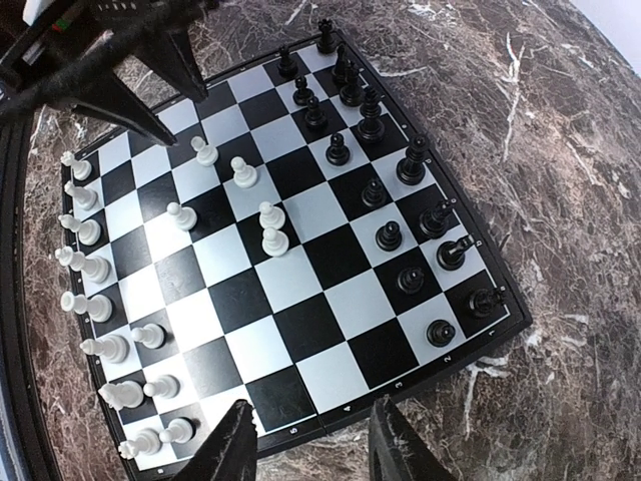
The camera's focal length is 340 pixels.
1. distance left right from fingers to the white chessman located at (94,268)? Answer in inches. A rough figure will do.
The horizontal offset in the image from the tool tip to the white chessman located at (94,268) is 6 in left.
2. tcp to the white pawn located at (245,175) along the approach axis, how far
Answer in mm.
The white pawn located at (245,175) lies ahead of the gripper tips, along the gripper axis, by 151 mm.
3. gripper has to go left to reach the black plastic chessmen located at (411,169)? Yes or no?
no
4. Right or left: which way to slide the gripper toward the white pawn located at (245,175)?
Measured against the claw, the white pawn located at (245,175) lies left.
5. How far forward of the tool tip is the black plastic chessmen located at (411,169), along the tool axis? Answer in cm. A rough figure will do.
Only counting the approach direction, the black plastic chessmen located at (411,169) is forward of the fingertip plane by 14 cm.
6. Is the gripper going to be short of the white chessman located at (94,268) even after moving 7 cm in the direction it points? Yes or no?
yes
